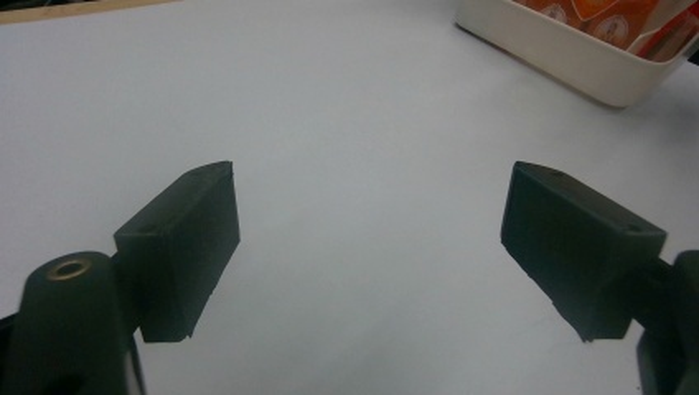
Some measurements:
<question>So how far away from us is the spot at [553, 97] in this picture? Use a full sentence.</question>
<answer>The spot at [553, 97] has a depth from the camera of 0.346 m.</answer>
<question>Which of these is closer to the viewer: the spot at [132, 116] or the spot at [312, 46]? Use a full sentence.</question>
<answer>Checking the spot at [132, 116] against the spot at [312, 46], the one with less depth is the spot at [132, 116].</answer>
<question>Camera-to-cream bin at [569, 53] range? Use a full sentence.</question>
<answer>The picture puts the cream bin at [569, 53] at a depth of 0.340 m.</answer>
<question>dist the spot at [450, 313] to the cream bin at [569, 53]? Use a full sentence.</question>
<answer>The actual distance between the spot at [450, 313] and the cream bin at [569, 53] is close to 0.300 m.</answer>
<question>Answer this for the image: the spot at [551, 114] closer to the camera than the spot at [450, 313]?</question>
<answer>No.</answer>
